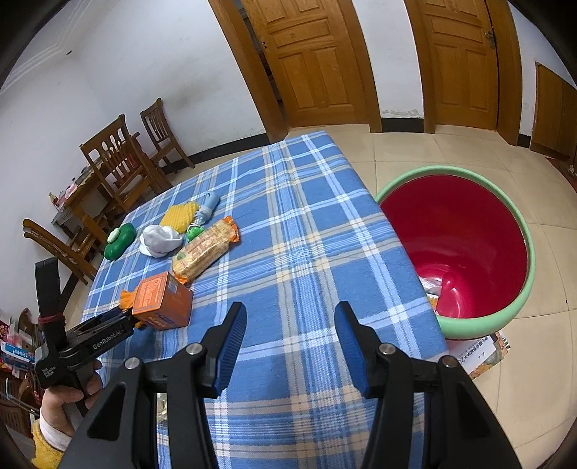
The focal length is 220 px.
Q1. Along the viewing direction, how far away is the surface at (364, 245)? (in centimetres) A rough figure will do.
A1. 20 centimetres

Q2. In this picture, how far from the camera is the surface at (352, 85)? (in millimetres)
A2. 1396 millimetres

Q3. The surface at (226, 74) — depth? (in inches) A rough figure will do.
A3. 53 inches

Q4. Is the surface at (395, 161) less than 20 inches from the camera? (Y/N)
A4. N

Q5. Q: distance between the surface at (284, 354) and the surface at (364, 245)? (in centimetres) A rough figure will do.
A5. 12 centimetres

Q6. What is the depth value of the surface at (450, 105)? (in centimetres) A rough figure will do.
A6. 119 centimetres

